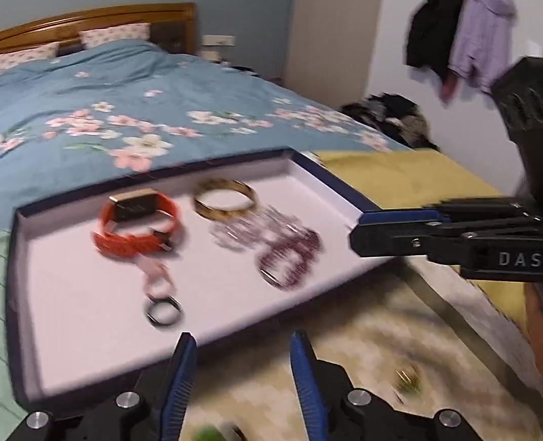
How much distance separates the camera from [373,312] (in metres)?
0.21

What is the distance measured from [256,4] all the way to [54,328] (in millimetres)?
2678

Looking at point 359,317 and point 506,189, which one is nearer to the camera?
point 359,317

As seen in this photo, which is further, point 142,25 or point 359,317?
point 142,25

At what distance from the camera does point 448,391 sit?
0.532 feet

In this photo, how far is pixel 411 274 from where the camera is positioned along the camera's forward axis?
0.838 feet

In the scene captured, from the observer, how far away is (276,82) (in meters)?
2.64

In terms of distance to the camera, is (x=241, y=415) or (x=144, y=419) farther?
(x=241, y=415)

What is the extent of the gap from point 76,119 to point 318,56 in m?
2.10

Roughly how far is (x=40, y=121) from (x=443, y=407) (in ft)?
2.86

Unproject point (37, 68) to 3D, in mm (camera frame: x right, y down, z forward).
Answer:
(-1279, -930, 1243)

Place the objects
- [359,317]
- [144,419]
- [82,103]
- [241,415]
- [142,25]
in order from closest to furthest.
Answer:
[144,419], [241,415], [359,317], [82,103], [142,25]

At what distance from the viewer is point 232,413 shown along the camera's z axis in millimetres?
140

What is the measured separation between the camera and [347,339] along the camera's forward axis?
0.19m

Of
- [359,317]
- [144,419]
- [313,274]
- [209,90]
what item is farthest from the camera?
[209,90]

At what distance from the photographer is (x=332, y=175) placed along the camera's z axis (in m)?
0.32

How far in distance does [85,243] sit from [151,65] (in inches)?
62.78

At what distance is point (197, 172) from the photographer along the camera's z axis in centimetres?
30.5

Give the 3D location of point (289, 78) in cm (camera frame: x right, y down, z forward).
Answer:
(18.4, -127.0, 257.3)

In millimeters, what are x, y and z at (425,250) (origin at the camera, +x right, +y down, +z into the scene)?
(79, 13, 145)

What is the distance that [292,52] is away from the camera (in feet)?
8.04

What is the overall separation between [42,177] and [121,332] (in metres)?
0.38

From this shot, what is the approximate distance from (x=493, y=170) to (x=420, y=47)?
0.76 meters
